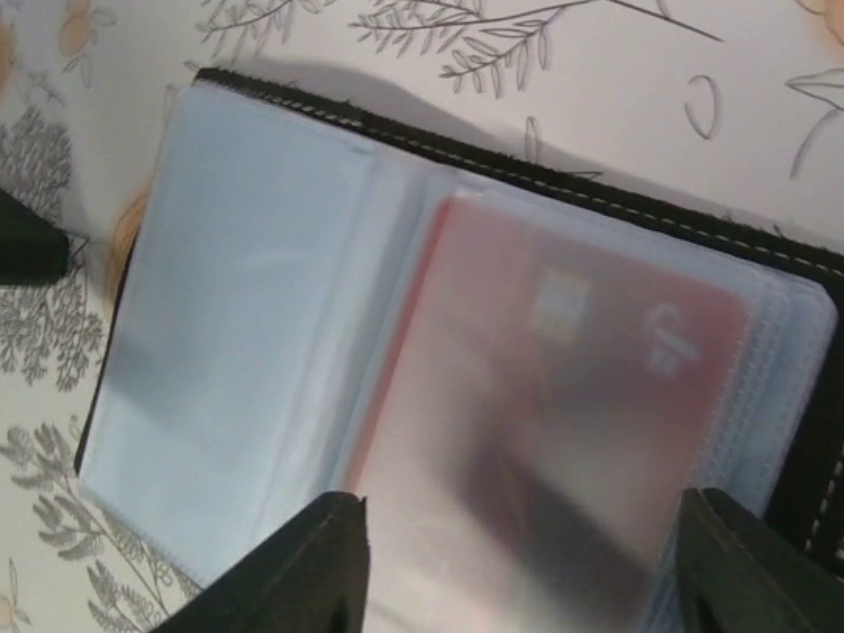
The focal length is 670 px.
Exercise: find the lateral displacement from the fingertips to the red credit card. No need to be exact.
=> right 4 mm
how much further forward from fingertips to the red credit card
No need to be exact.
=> 19 mm
